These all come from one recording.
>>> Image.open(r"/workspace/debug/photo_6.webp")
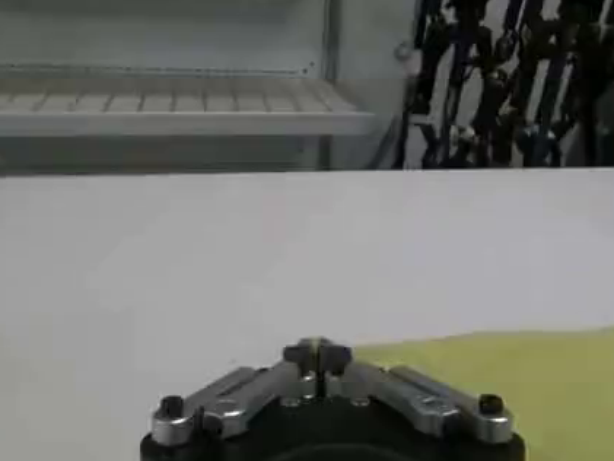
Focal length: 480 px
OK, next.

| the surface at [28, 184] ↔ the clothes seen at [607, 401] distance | 41.5 centimetres. |
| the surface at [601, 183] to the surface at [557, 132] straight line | 94.0 centimetres. |
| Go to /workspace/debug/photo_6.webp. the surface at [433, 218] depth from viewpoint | 38.5 centimetres. |
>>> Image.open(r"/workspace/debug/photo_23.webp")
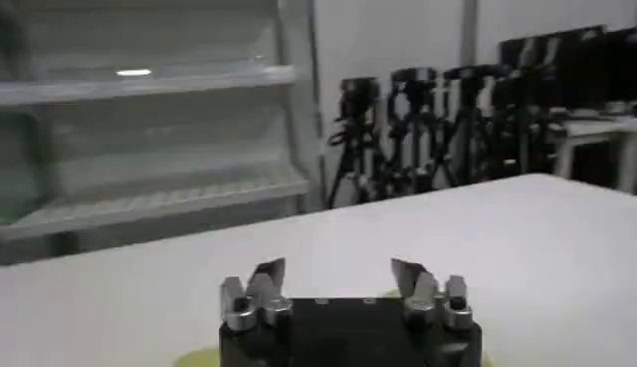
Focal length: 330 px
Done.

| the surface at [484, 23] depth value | 181.9 centimetres. |
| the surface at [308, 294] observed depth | 41.2 centimetres. |
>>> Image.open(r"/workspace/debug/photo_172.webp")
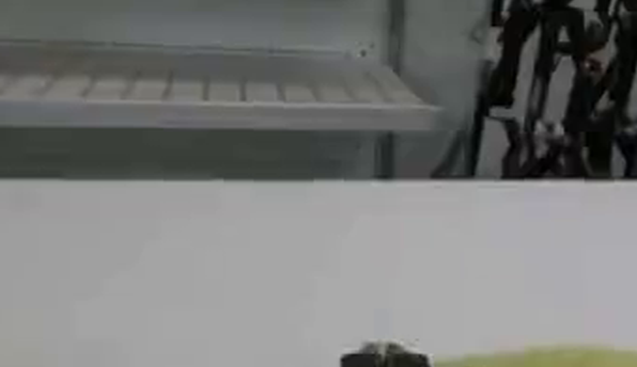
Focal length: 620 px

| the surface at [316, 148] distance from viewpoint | 131.7 centimetres. |
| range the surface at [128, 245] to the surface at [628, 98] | 107.4 centimetres. |
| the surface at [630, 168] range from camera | 117.3 centimetres. |
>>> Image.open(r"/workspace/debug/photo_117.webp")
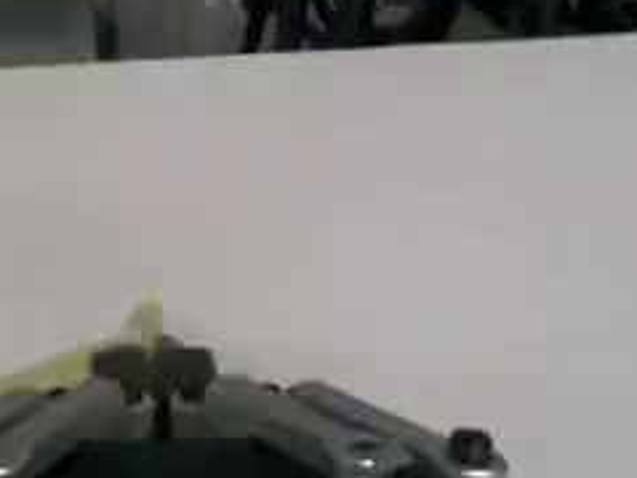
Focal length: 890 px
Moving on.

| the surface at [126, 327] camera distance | 23.8 centimetres. |
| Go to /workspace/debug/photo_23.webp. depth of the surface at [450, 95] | 157.3 centimetres. |
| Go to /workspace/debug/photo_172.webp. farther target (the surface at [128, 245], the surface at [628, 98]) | The surface at [628, 98]. |
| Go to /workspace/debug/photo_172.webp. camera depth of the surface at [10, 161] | 123.4 centimetres. |
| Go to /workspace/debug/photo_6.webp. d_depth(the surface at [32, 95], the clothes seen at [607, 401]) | 63.6 centimetres. |
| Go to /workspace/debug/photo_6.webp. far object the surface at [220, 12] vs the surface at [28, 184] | The surface at [220, 12]. |
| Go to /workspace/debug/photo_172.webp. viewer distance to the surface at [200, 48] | 123.4 centimetres. |
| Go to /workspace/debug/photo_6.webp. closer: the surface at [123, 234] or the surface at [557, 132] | The surface at [123, 234]. |
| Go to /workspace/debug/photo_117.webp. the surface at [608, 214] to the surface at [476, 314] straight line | 6.2 centimetres. |
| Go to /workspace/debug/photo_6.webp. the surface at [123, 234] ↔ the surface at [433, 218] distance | 23.4 centimetres. |
